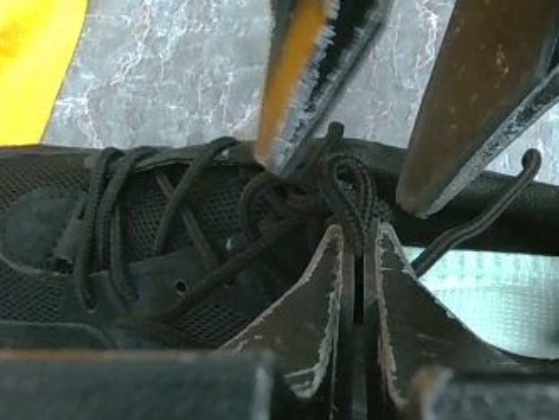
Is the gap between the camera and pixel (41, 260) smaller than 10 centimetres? No
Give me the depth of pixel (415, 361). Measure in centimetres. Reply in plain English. That's 8 centimetres.
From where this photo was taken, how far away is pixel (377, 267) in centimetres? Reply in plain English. 11 centimetres or so.
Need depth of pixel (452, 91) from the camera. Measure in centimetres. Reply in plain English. 14 centimetres, roughly.
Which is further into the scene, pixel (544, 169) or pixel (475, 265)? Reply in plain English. pixel (544, 169)
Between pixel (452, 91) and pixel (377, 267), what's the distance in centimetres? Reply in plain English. Straight line: 5 centimetres.
